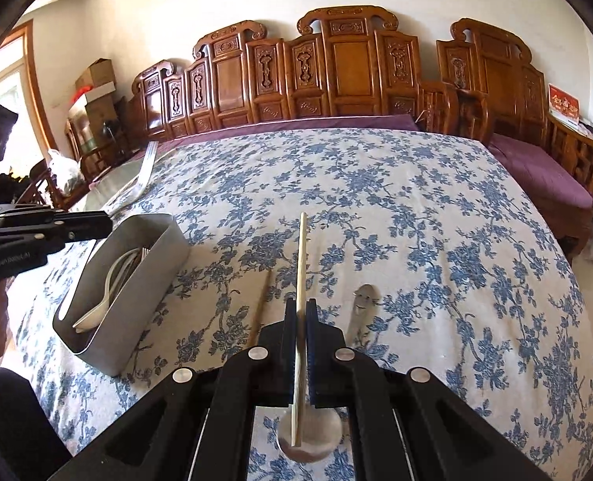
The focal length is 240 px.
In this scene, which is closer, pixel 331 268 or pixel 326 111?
pixel 331 268

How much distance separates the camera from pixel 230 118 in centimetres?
129.2

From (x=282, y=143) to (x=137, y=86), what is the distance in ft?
5.83

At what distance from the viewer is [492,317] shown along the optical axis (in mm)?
161

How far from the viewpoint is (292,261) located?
260 millimetres

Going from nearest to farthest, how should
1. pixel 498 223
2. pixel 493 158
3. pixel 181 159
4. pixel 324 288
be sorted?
pixel 324 288 → pixel 498 223 → pixel 493 158 → pixel 181 159

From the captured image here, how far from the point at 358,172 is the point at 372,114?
89.1cm

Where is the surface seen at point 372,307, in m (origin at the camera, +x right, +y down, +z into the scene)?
(0.068, 0.059, 0.202)

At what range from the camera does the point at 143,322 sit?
214 mm

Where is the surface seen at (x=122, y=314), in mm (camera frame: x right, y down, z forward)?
(-173, 72, 186)

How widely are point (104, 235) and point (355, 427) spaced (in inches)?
8.09

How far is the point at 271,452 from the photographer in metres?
0.12

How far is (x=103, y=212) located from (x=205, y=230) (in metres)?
0.18

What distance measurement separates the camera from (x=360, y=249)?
0.840 ft

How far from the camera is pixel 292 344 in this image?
0.09 m

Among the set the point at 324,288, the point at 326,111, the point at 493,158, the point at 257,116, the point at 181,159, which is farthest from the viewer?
the point at 257,116

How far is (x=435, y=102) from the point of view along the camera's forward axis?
0.65 m

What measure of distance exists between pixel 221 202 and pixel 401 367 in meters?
0.34

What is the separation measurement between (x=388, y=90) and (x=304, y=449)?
51.24 inches

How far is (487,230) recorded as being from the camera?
0.794ft

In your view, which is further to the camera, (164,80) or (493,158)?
(164,80)

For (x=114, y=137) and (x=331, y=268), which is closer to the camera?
(x=331, y=268)

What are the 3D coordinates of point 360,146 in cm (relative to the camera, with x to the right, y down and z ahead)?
(13.4, -20.1, 47.4)
